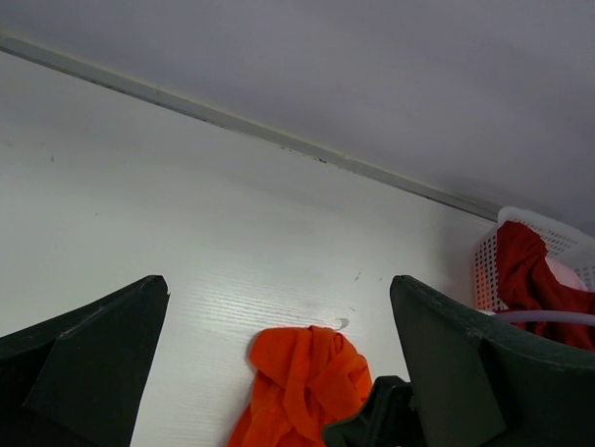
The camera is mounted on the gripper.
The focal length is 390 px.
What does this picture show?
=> A robot gripper's dark fingers are over a white surface with a crumpled bright orange cloth on it, and a white basket holding dark red fabric sits to the right.
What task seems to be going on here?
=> The gripper seems to be handling pieces of cloth, perhaps to sort or fold them.
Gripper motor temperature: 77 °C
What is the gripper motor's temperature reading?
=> 77 °C
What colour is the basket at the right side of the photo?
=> White
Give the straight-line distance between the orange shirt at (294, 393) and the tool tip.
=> 33.2 cm.
